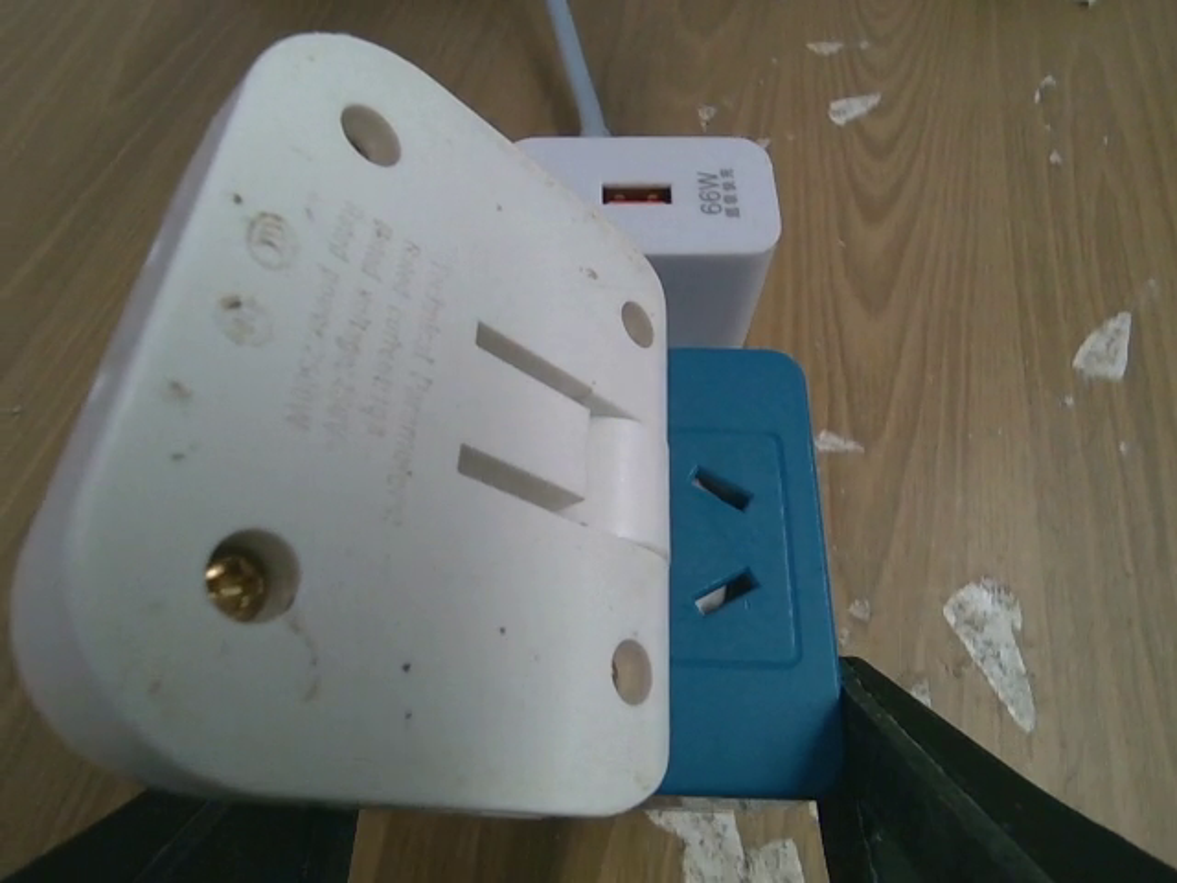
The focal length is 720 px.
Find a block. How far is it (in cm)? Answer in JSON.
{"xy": [736, 554], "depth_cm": 8.8}
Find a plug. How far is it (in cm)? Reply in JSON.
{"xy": [352, 462], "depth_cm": 5.5}
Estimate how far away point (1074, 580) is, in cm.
17.3
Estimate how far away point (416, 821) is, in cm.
15.3
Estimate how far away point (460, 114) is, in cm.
7.3
